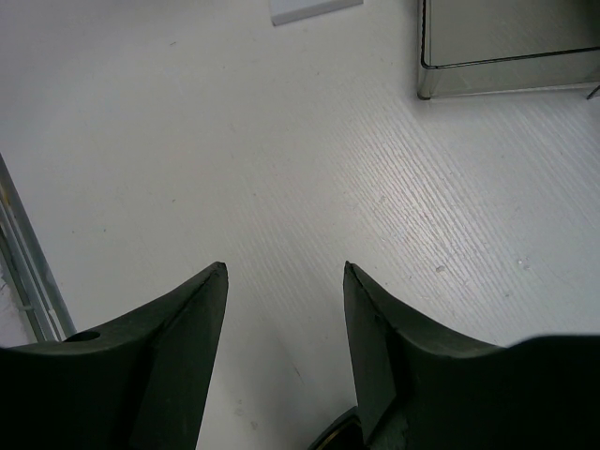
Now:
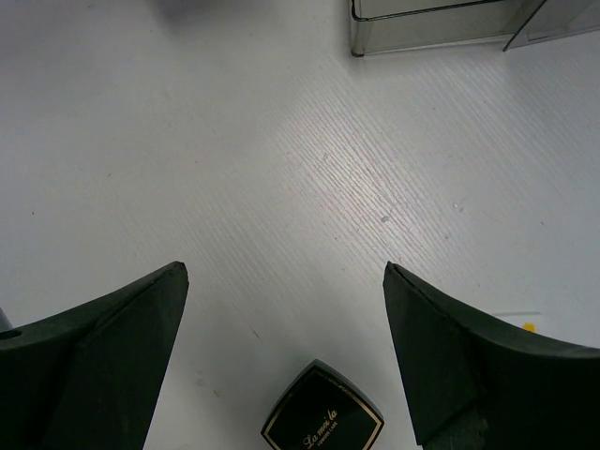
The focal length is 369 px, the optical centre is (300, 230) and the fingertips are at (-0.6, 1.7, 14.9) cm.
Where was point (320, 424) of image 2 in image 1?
out of view
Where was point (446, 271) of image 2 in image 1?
[504, 332]
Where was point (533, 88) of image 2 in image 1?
out of view
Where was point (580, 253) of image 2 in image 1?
out of view
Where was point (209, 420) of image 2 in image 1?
out of view
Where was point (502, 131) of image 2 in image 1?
[579, 186]
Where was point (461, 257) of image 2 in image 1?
[523, 318]
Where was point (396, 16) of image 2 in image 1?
[468, 65]
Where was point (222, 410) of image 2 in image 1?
[257, 443]
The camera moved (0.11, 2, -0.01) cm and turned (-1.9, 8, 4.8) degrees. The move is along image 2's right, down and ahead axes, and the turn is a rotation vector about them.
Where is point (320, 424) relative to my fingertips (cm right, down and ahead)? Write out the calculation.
In image 1: out of view, so can't triangulate
Estimated depth ~ 24.9 cm
Right of the camera = (x - centre x) * depth / focal length = (320 - 300) * 24.9 / 369 = 1.3 cm
Down from the camera = (y - centre y) * depth / focal length = (424 - 230) * 24.9 / 369 = 13.1 cm
Offset = (right, down, depth) - fingertips = (1.3, 13.1, 24.9) - (-0.6, 1.7, 14.9) = (1.9, 11.4, 10.0) cm
Between the fingers? no
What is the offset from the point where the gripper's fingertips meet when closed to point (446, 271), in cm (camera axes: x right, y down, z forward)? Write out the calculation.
In image 1: (504, 332)
Lens distortion: small
With the camera's turn undone = (504, 332) rotated by (1.9, -8, -4.8) degrees = (447, 299)
Disparity in y = 299 - 271 = 28 px
Pixels from centre = 299 - 230 = 69 px
Depth = (focal length * move down - pixels from centre * move ahead) / disparity = (369 * 2 - 69 * (-0.01)) / 28 = (738 - (-0.69)) / 28 = 738.69 / 28 = 26.4 cm
Right of the camera ~ 10.6 cm
Down from the camera ~ 2.9 cm
Offset = (right, down, depth) - fingertips = (10.6, 2.9, 26.4) - (-0.6, 1.7, 14.9) = (11.2, 1.2, 11.5) cm
Between the fingers? no
